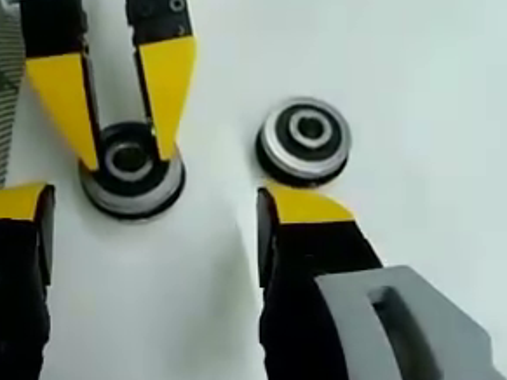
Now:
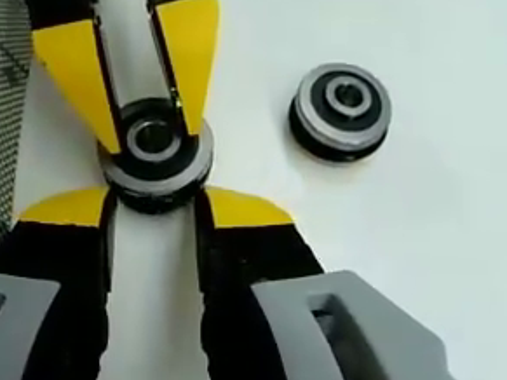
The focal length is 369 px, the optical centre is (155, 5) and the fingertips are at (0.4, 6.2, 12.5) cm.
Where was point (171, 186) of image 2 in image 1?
[143, 203]
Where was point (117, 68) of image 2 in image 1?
[100, 94]
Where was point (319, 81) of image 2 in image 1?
[284, 113]
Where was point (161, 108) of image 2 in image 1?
[137, 132]
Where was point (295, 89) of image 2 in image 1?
[262, 119]
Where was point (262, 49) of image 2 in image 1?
[235, 79]
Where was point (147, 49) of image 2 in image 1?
[129, 77]
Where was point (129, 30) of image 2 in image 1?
[114, 58]
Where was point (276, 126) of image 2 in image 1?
[243, 151]
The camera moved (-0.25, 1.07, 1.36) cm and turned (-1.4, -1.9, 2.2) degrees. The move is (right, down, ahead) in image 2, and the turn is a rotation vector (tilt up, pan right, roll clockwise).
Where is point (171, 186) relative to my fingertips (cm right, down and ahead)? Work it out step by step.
Same point in image 1: (143, 203)
Lens distortion: too large to triangulate
Estimated depth ≈ 11.1 cm
Right of the camera ≈ 0.5 cm
Down from the camera ≈ 6.0 cm
Offset = (right, down, depth) - fingertips = (0.5, 6.0, 11.1) - (0.4, 6.2, 12.5) = (0.1, -0.2, -1.4) cm
Between the fingers? yes
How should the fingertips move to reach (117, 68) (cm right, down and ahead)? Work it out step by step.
Same point in image 1: (100, 94)
Lens distortion: too large to triangulate
Estimated depth ≈ 17.7 cm
Right of the camera = (x - centre x) × depth / focal length = (117 - 155) × 17.7 / 369 = -1.8 cm
Down from the camera = (y - centre y) × depth / focal length = (68 - 5) × 17.7 / 369 = 3.0 cm
Offset = (right, down, depth) - fingertips = (-1.8, 3.0, 17.7) - (0.4, 6.2, 12.5) = (-2.2, -3.2, 5.2) cm
Between the fingers? no
